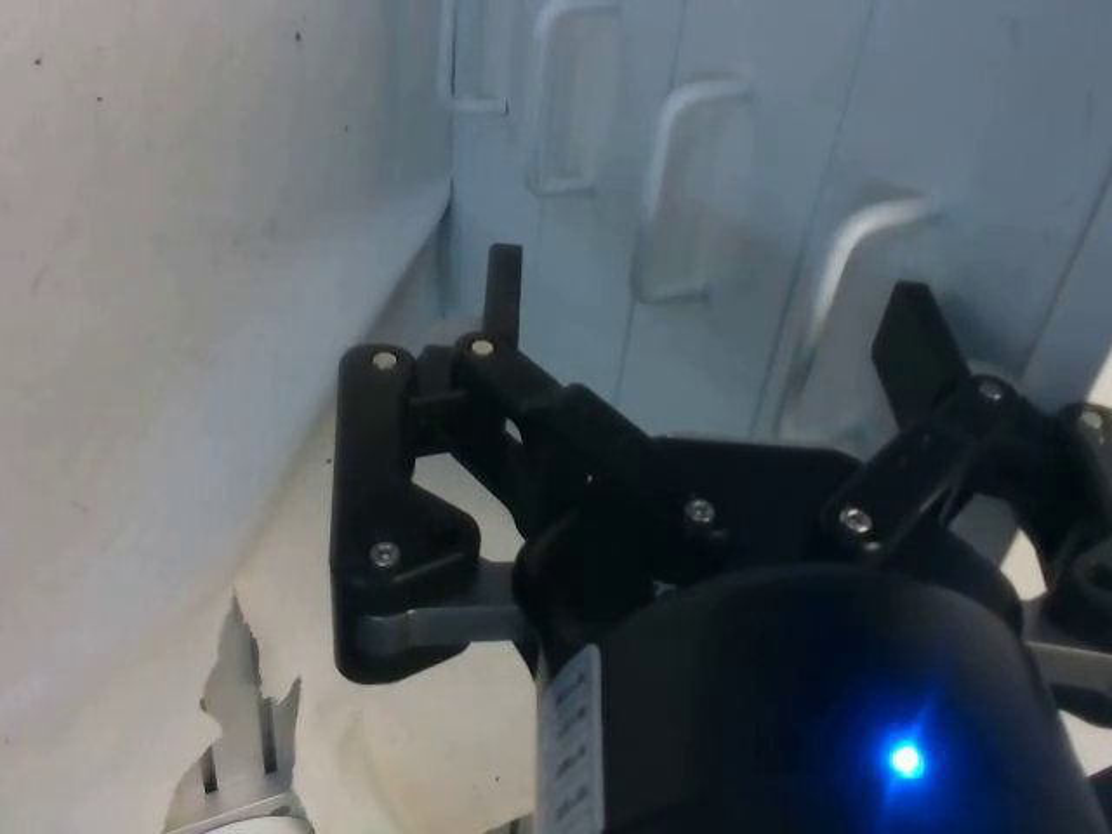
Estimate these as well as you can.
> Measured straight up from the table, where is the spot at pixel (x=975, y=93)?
28.9 cm.
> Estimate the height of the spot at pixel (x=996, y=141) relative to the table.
29.9 cm.
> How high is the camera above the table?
44.2 cm.
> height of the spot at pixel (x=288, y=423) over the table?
1.5 cm.
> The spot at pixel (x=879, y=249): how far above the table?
28.6 cm.
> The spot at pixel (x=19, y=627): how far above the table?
0.0 cm.
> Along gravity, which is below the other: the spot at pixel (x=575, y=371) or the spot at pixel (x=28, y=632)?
The spot at pixel (x=28, y=632).
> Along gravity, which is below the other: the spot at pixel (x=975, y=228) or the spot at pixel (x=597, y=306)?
The spot at pixel (x=597, y=306).
